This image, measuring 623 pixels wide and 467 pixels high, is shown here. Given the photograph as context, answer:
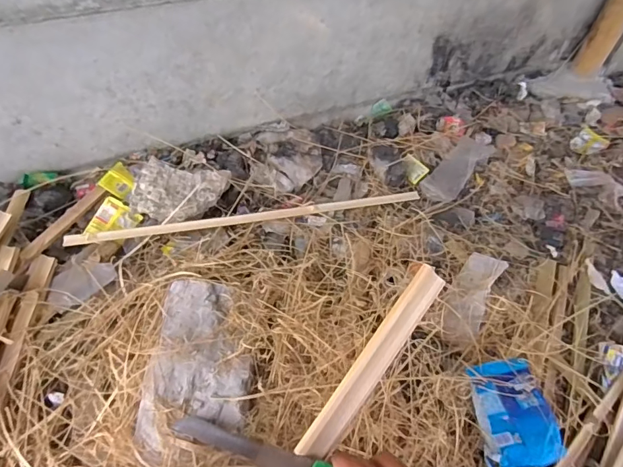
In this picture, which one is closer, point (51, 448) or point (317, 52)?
point (51, 448)

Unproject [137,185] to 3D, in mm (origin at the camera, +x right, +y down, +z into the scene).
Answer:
(-429, -118, 1066)

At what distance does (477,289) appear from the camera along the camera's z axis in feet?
3.311

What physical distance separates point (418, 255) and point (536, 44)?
901mm

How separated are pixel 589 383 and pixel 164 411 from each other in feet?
2.700

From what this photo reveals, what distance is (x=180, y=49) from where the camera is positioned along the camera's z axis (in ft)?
3.374

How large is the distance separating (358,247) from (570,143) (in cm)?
85.9

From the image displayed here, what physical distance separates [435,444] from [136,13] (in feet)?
3.406

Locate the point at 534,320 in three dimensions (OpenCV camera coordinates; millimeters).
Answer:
(480, 187, 946)

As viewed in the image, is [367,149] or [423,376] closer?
[423,376]

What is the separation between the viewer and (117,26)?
3.005 feet

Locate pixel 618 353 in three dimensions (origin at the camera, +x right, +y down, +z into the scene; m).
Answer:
(0.655, 0.257, 0.938)

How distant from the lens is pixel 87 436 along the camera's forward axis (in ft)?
2.529

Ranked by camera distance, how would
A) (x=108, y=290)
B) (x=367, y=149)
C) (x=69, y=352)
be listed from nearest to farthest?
(x=69, y=352) → (x=108, y=290) → (x=367, y=149)

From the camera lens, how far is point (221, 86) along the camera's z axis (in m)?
1.147

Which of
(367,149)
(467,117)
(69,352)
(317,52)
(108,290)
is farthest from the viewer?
(467,117)

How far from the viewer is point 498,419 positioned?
795mm

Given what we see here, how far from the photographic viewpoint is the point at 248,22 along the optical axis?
3.422 ft

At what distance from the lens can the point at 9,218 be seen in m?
0.985

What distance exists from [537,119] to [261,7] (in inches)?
38.12

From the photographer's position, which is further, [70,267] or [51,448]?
[70,267]

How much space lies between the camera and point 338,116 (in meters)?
1.375

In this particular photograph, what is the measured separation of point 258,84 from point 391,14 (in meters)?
0.404
